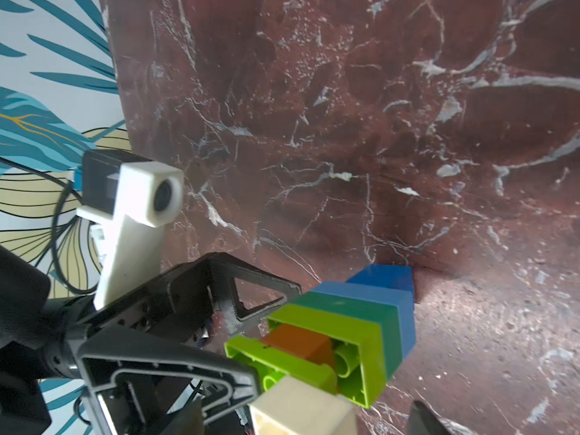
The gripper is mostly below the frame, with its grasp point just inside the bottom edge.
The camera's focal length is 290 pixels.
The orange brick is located 4.4 cm from the end effector's fingertips.
